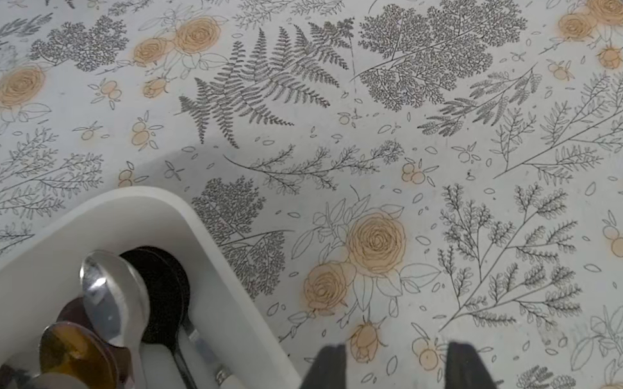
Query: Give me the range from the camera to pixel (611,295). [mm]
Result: 243 millimetres
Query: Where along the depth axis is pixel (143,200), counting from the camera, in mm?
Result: 262 millimetres
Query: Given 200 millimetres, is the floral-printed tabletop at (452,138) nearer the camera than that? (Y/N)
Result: N
